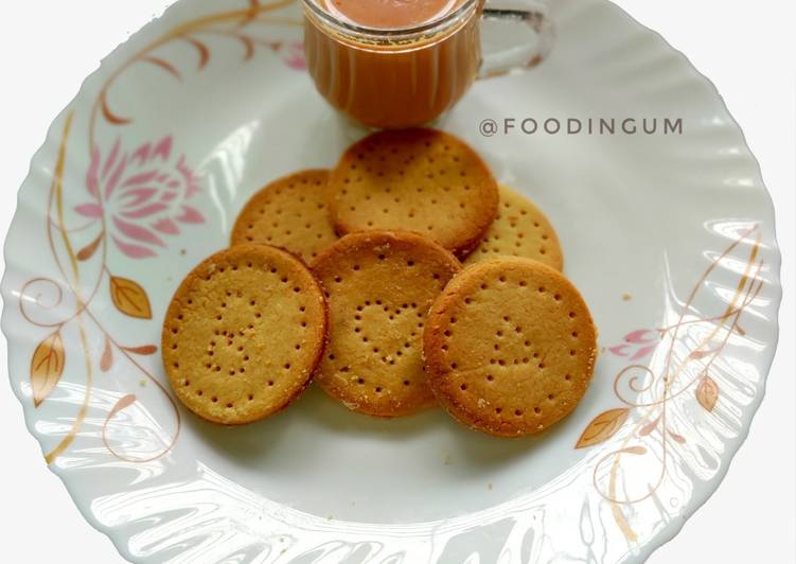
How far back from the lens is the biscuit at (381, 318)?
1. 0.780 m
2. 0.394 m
2.
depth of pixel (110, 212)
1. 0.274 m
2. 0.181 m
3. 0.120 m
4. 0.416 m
4.
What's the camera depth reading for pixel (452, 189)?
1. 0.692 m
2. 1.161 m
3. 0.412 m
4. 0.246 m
3.
